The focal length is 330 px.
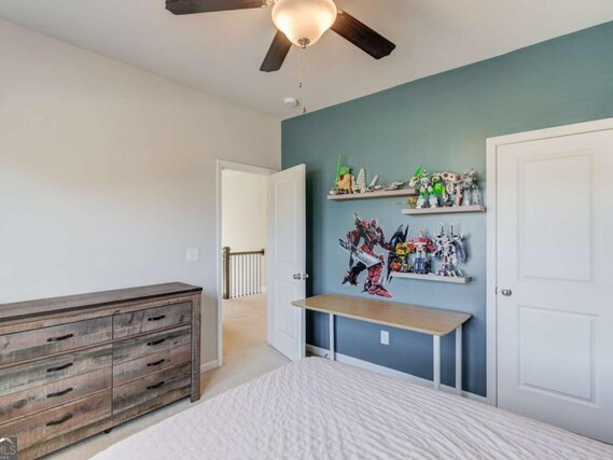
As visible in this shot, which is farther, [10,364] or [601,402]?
[601,402]

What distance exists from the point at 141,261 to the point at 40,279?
2.29 feet

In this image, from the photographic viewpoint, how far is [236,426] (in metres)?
1.18

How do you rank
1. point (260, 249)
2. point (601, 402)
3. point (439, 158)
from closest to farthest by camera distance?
1. point (601, 402)
2. point (439, 158)
3. point (260, 249)

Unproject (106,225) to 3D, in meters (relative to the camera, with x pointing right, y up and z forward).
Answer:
(-1.57, 0.03, 2.49)

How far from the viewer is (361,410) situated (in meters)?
1.31

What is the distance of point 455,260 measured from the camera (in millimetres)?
2714

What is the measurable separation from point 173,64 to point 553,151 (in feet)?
9.61

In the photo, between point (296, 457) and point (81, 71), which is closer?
point (296, 457)

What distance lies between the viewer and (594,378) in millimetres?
2225

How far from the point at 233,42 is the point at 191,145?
111cm

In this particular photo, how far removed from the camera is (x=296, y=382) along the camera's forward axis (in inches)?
60.7

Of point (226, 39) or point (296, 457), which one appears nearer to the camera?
point (296, 457)

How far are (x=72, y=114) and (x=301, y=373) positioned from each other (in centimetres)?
239

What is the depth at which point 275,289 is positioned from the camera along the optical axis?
12.5ft

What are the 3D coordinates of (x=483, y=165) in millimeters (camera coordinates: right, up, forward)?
(1387, 510, 2632)

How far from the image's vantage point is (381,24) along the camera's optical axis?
2.13 meters

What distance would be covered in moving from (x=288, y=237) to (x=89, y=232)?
1851 millimetres

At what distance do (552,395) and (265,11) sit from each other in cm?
319

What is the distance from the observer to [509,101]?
8.33ft

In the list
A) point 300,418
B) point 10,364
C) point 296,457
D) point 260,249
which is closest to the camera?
point 296,457

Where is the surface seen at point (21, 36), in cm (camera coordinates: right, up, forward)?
(-190, 129, 209)

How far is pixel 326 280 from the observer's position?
11.8 feet
